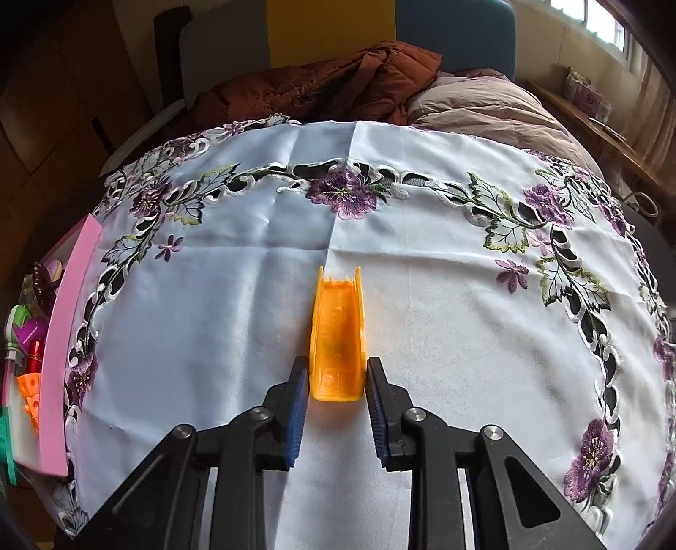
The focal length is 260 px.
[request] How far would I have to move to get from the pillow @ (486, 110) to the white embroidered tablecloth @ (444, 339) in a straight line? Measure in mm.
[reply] 427 millimetres.
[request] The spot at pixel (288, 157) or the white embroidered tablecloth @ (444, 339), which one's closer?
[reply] The white embroidered tablecloth @ (444, 339).
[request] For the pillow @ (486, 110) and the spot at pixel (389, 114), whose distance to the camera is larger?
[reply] The spot at pixel (389, 114).
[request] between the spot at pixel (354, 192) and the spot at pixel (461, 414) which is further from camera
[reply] The spot at pixel (354, 192).
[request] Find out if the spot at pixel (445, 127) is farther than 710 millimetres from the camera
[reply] No.
